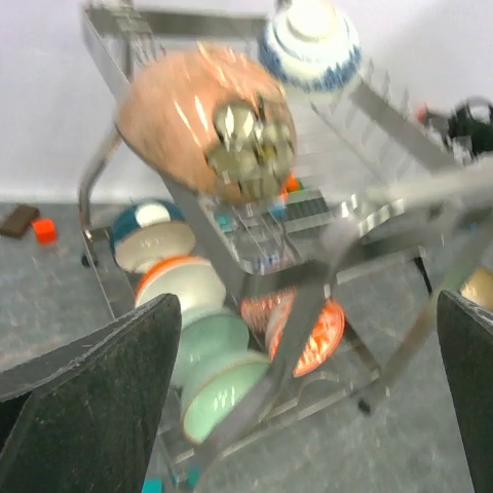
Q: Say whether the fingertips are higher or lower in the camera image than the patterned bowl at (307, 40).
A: lower
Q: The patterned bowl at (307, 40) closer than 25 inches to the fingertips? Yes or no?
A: yes
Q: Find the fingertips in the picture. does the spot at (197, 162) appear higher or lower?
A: higher
